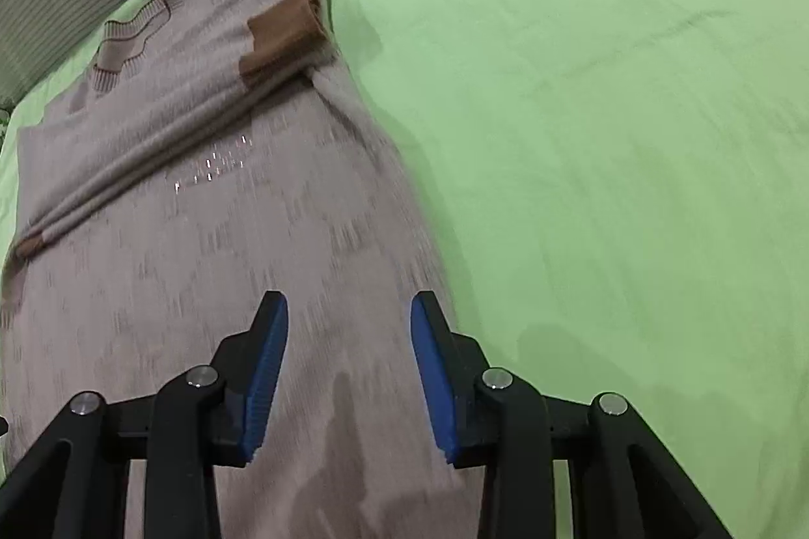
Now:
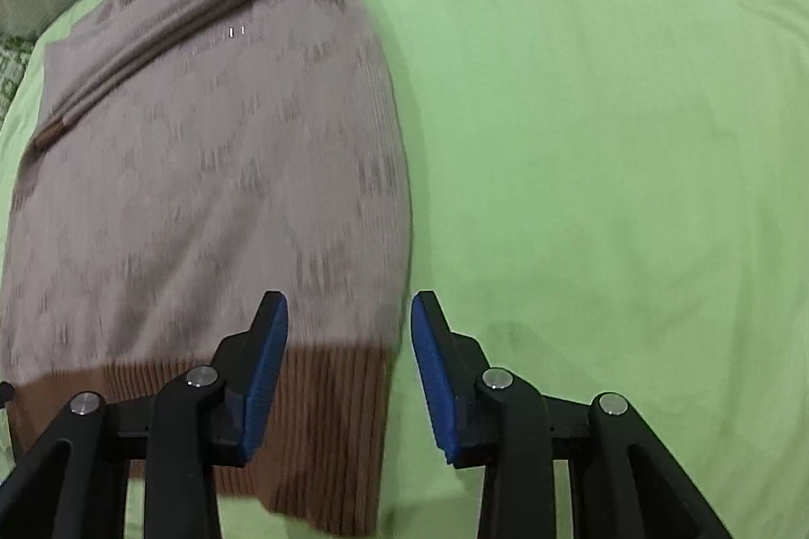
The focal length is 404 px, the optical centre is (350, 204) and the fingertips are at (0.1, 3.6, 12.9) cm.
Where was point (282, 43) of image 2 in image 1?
[295, 194]
